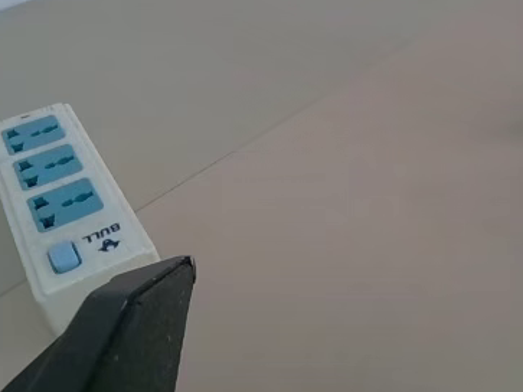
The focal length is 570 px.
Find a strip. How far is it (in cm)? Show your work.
Position in the image: (67, 210)
Edges: (12, 235), (112, 180)
Apparent span = √((112 - 12)² + (235 - 180)²) = 114 px
True span ≈ 5.3 cm
Distance from the camera = focal length × true span / apparent span = 570 × 5.3 / 114 = 26.5 cm
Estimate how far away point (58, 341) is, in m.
0.069
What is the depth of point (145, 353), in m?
0.078
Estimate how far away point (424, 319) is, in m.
0.264
